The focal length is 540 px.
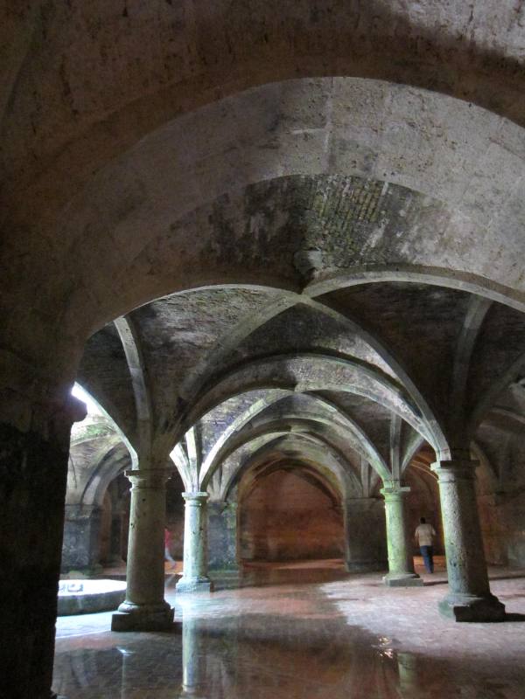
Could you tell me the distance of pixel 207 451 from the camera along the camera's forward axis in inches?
555

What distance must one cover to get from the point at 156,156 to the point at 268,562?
79.0 ft

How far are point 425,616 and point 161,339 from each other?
5990mm

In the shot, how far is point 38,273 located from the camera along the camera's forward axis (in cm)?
271

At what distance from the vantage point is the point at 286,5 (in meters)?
2.90

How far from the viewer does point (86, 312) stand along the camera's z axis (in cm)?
335

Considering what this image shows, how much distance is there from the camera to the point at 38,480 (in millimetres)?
2672

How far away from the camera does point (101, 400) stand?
8.56m

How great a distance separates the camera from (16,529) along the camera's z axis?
2.44m

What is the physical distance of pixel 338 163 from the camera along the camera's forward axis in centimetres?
403

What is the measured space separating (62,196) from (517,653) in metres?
6.45

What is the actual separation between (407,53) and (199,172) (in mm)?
1459

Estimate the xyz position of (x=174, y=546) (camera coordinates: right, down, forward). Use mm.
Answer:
(-4138, 9286, 25391)

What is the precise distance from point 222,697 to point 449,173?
4566 millimetres

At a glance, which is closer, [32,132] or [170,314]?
[32,132]

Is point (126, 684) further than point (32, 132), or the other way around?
point (126, 684)

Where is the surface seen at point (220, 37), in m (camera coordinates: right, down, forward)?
(-0.23, -1.70, 2.94)

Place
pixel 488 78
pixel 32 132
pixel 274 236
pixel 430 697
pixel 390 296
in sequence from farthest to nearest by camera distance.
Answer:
pixel 390 296
pixel 274 236
pixel 430 697
pixel 488 78
pixel 32 132

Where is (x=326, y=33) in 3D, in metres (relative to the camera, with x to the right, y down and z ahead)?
(0.36, -1.79, 3.05)

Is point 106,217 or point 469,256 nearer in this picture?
point 106,217

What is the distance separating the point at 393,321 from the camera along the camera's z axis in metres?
8.05

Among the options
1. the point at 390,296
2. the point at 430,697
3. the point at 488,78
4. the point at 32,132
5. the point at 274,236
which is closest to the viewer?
the point at 32,132

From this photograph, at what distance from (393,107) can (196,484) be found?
38.8ft
